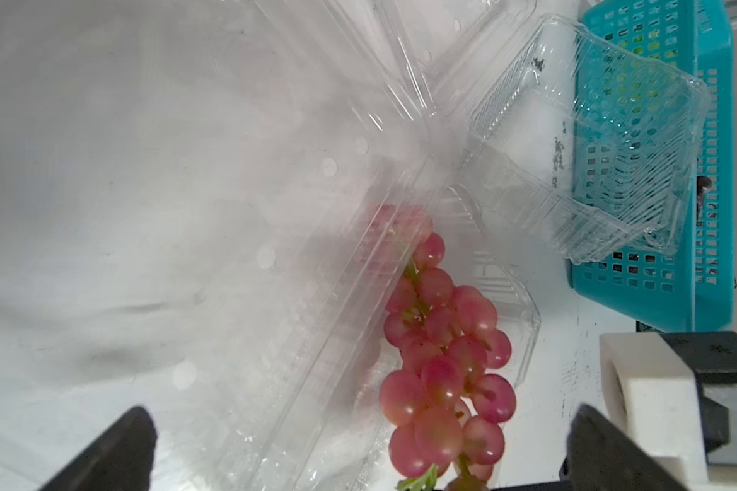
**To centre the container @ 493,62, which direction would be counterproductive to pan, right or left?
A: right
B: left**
B

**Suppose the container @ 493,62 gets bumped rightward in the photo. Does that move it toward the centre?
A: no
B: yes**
A

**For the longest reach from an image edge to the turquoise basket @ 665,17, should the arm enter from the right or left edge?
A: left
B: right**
A

